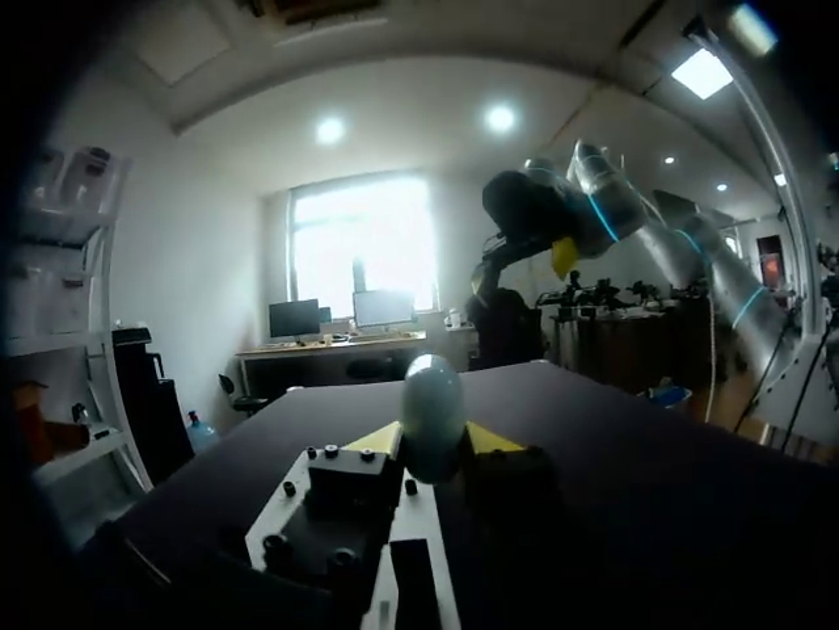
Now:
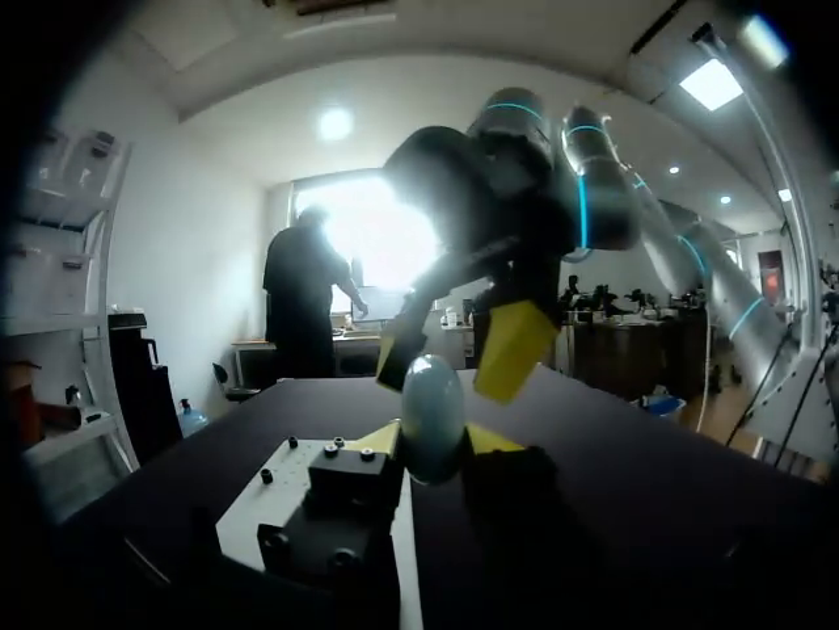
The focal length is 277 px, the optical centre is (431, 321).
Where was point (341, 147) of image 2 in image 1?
[338, 153]
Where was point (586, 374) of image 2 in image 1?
[592, 368]
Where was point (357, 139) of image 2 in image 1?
[354, 145]
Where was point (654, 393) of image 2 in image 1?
[660, 384]
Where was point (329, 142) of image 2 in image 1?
[325, 149]
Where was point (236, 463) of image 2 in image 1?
[255, 477]
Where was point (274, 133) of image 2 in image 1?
[270, 142]
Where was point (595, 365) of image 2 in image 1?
[601, 360]
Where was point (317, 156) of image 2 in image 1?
[314, 164]
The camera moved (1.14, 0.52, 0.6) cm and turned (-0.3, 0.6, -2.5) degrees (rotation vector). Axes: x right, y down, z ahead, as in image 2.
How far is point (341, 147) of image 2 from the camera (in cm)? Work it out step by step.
Match in image 1: (338, 153)
Lens distortion: too large to triangulate
Depth by eye ≈ 220.3 cm
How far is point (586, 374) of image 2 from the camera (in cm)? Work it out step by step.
Match in image 1: (592, 368)
Lens distortion: too large to triangulate
Depth by eye ≈ 173.6 cm
